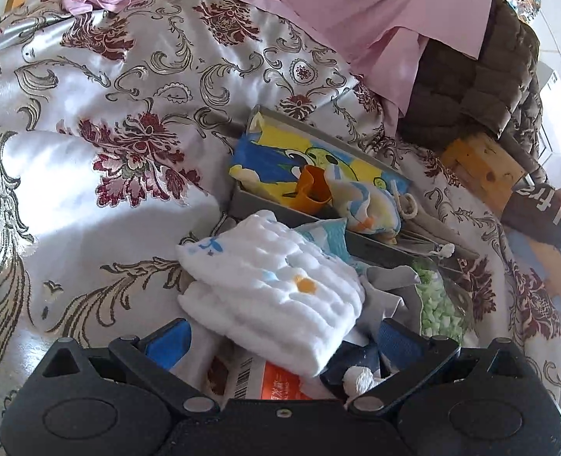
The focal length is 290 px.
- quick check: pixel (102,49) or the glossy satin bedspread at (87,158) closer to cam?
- The glossy satin bedspread at (87,158).
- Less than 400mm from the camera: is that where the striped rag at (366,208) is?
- Yes.
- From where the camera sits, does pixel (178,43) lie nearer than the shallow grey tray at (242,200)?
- No.
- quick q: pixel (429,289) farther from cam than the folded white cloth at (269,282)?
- Yes.
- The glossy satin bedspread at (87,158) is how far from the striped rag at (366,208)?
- 25.6cm.
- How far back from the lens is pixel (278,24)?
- 55.3cm.
